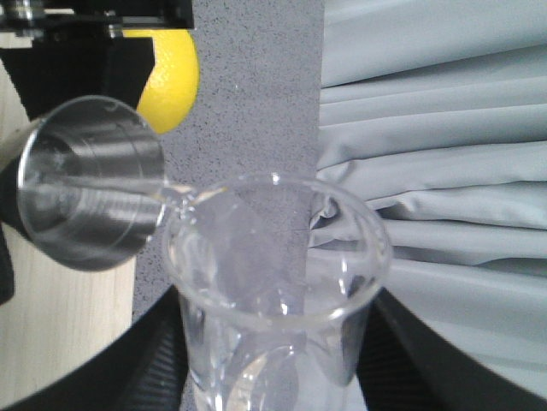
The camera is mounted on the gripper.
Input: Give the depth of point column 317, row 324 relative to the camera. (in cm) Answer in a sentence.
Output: Relative to the camera, point column 317, row 324 sits at a depth of 9.6 cm.
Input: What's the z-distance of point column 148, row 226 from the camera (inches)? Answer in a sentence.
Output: The camera sees point column 148, row 226 at a depth of 4.8 in.
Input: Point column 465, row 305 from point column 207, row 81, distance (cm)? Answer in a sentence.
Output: The 3D distance between point column 465, row 305 and point column 207, row 81 comes to 38.6 cm.
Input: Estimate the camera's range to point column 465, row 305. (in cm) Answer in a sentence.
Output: Relative to the camera, point column 465, row 305 sits at a depth of 49.7 cm.
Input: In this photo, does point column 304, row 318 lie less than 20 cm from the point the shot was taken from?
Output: Yes
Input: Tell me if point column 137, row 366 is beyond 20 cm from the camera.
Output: No
